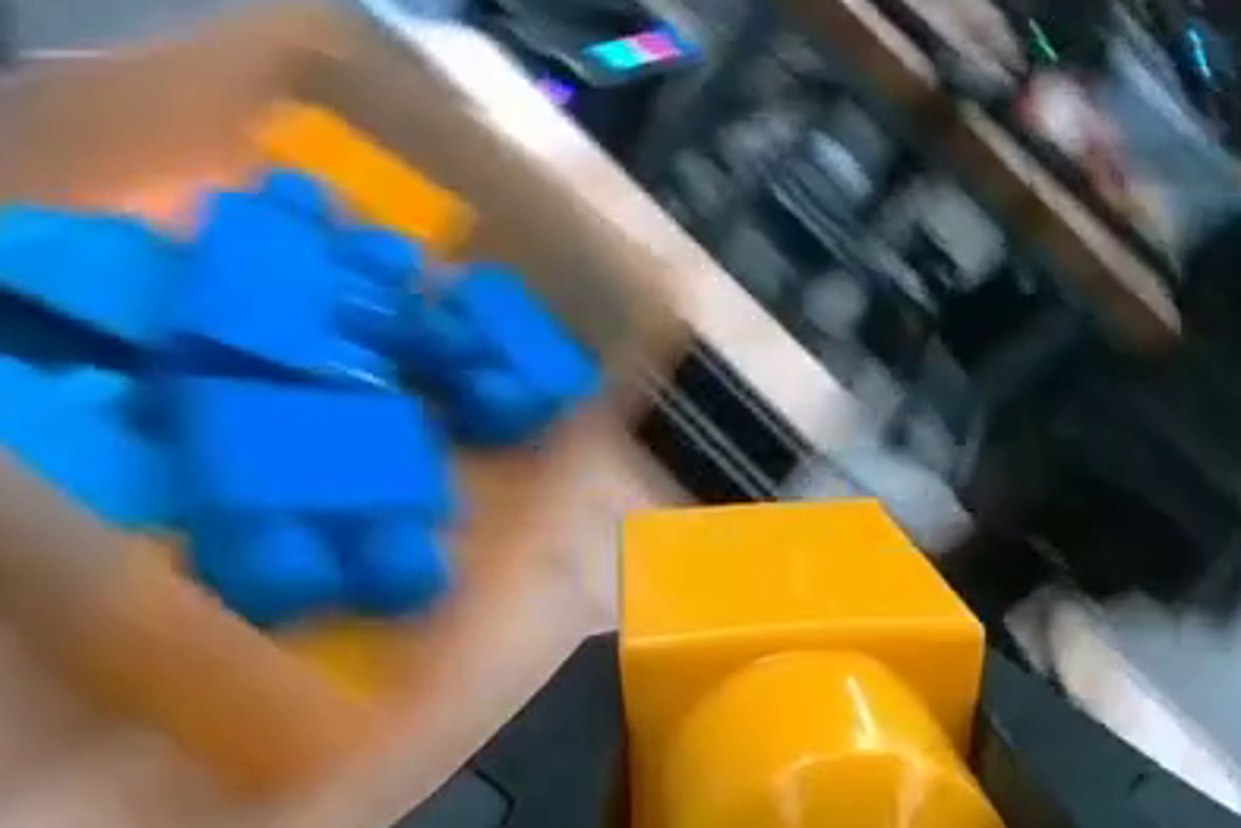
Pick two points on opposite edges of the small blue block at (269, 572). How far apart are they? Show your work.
Actual size ≈ 2.3 cm
Edges: (265, 523), (274, 624)
Apparent size = √((274 − 265)² + (624 − 523)²) = 101 px
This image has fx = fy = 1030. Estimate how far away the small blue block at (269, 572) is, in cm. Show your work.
Depth = focal length × actual size ÷ apparent size = 1030 × 2.3 ÷ 101 = 23.5 cm
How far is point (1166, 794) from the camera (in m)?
0.071
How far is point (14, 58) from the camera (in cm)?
31.7
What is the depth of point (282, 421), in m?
0.254
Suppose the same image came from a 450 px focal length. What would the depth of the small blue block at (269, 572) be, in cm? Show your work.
Depth = focal length × actual size ÷ apparent size = 450 × 2.3 ÷ 101 = 10.2 cm
